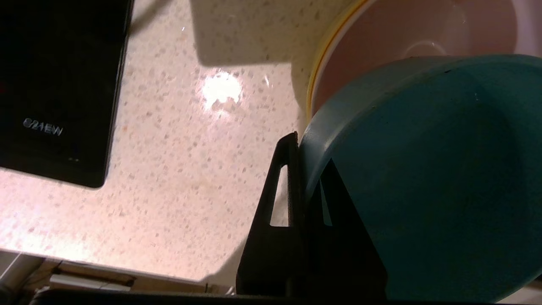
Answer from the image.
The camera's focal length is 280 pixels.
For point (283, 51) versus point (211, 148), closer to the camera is point (283, 51).
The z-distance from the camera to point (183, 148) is 0.20 m.
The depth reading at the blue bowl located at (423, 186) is 0.17 m.
